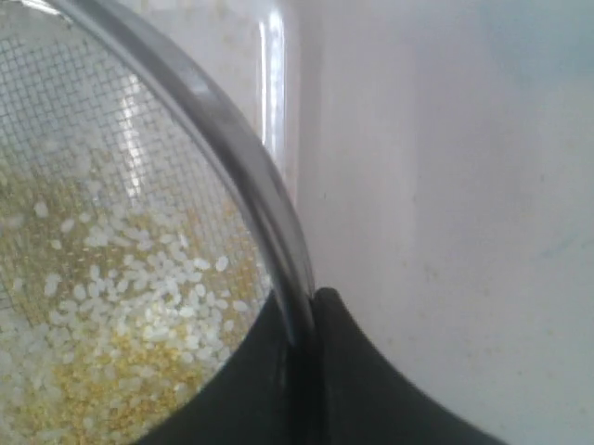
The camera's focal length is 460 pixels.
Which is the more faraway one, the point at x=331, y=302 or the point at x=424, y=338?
Of the two, the point at x=331, y=302 and the point at x=424, y=338, the farther is the point at x=424, y=338.
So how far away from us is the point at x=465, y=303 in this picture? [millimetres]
From the viewpoint of this photo, the point at x=465, y=303 is 188 millimetres away.
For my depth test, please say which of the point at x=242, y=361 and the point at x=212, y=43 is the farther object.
Looking at the point at x=242, y=361 and the point at x=212, y=43, the one further back is the point at x=212, y=43.
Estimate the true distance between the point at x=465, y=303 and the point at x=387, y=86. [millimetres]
The direct distance between the point at x=465, y=303 and the point at x=387, y=86 works out to 93 millimetres.
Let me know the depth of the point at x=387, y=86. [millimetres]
The estimated depth of the point at x=387, y=86 from the camera is 170 millimetres.
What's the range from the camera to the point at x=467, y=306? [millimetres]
The range from the camera to the point at x=467, y=306 is 188 millimetres.
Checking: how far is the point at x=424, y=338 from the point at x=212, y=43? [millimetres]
The point at x=212, y=43 lies at a distance from the point at x=424, y=338 of about 149 millimetres.
